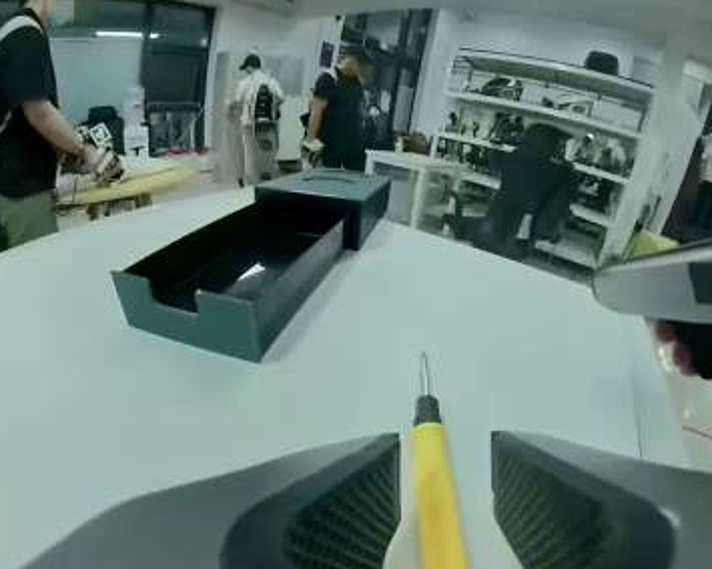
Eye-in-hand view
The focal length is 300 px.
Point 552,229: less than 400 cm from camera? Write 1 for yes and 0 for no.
1

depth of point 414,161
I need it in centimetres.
222.8 cm

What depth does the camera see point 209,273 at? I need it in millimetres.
327 mm

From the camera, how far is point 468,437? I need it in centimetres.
16.4 cm

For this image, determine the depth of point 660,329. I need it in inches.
4.5 in

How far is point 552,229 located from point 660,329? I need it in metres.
2.220 m

